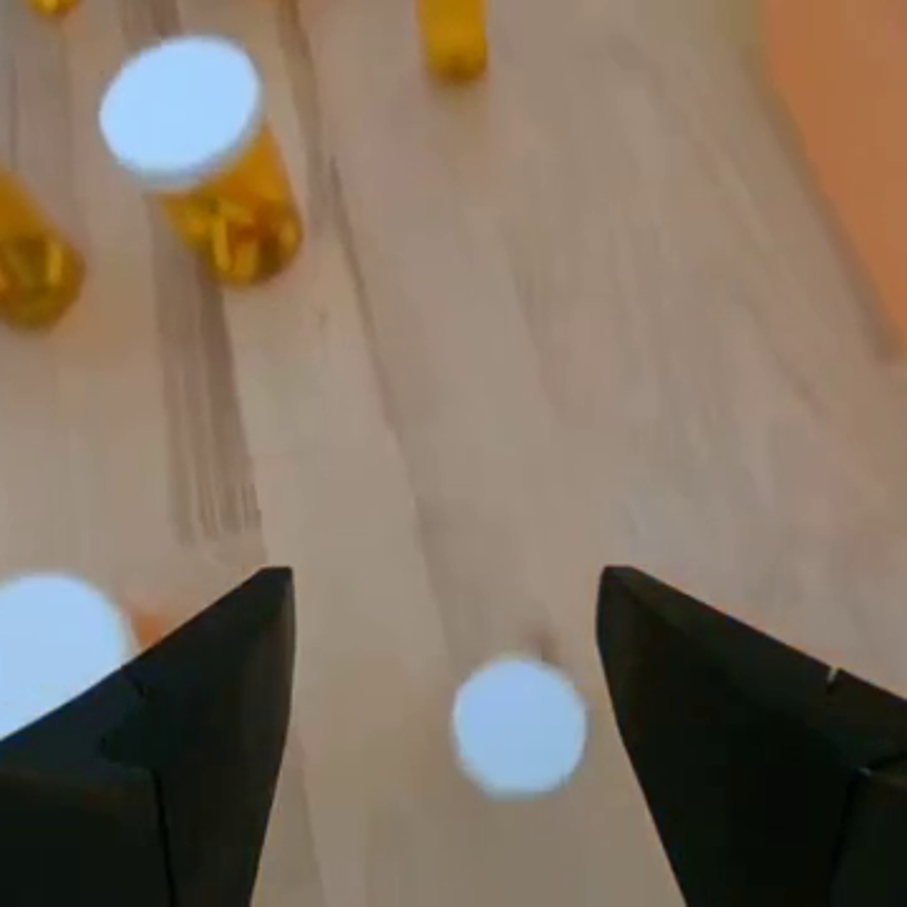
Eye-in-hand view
Q1. Tallying items from right to left across the image, does the large-capped bottle at pixel (36, 661) get tallied before the small-capped bottle at pixel (517, 726)?
A1. no

Q2. If the small-capped bottle at pixel (517, 726)'s image x-coordinate (increasing rightward) were mistakenly reported using the large-capped bottle at pixel (36, 661)'s, would the value be too large or too small?
A2. too small

